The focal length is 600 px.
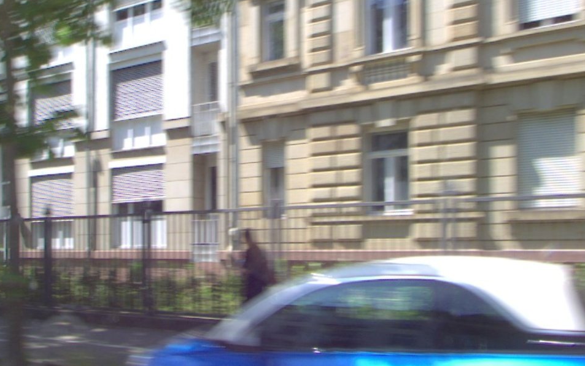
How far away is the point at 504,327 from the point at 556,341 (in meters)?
0.25

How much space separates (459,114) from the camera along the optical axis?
13.9 metres

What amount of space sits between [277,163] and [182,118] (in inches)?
130

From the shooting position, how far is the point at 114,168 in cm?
1848

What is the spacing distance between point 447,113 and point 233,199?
19.2ft

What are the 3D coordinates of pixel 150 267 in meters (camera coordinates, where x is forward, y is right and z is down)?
(10.24, -2.49, 1.41)

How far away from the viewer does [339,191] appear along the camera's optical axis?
588 inches

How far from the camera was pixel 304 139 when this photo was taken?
15680 millimetres

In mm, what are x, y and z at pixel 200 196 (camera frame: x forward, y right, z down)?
(17438, -2707, 364)

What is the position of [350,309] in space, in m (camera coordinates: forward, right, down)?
(3.63, 0.34, 0.73)

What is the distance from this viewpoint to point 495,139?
13734 millimetres

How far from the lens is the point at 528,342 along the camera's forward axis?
323 centimetres

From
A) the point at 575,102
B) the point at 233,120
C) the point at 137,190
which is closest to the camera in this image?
the point at 575,102

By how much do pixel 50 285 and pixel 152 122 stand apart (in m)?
7.79

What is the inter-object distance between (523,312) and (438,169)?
429 inches

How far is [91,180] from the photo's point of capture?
61.3ft

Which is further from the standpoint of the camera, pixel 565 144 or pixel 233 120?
pixel 233 120

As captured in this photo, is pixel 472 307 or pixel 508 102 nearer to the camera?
pixel 472 307

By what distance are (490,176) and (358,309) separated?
35.3ft

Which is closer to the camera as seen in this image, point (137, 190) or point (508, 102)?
point (508, 102)

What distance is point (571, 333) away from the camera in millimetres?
3235

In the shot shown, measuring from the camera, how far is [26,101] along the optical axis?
6.19 m

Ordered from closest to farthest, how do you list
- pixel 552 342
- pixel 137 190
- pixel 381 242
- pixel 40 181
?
pixel 552 342 → pixel 381 242 → pixel 137 190 → pixel 40 181
